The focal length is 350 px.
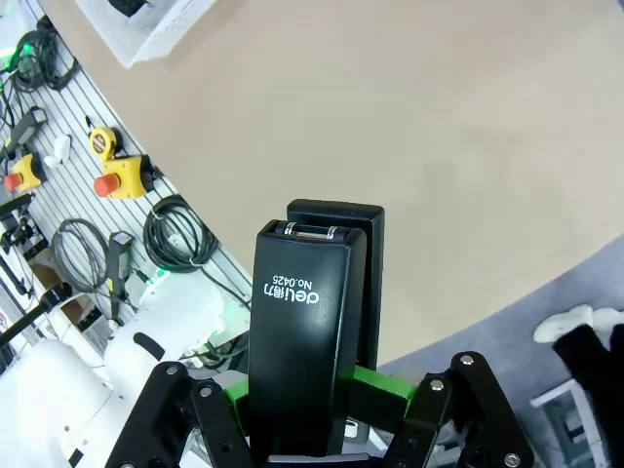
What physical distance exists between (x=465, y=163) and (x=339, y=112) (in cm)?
14.6

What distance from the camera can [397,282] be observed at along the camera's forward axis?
431 millimetres

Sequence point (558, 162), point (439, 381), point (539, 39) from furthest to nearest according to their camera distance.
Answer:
point (558, 162) > point (539, 39) > point (439, 381)

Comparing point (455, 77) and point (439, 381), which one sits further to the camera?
point (455, 77)

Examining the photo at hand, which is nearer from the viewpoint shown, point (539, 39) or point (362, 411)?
point (362, 411)

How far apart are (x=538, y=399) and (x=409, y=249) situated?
1776 millimetres

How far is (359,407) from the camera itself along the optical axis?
11.8cm

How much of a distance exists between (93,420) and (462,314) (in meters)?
0.517

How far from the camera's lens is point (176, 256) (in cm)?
64.5

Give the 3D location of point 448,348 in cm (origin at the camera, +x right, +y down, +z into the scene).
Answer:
(63.2, 49.8, 152.1)

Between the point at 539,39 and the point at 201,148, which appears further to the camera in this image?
the point at 201,148

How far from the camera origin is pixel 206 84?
1.251 ft

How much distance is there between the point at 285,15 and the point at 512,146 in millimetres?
281

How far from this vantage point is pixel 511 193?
1.142ft

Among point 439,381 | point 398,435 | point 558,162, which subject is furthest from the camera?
point 558,162

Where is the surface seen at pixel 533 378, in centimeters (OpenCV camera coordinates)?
(114.1, 70.6, 148.1)

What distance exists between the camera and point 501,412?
89 mm

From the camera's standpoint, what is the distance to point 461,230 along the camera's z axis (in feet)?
1.255

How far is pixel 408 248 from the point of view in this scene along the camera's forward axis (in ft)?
1.341

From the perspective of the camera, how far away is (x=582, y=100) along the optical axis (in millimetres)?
280

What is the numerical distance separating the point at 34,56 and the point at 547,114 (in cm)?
95.2

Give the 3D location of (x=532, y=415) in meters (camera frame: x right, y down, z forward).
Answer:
(1.254, 0.991, 1.567)

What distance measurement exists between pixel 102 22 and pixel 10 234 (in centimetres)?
73.1
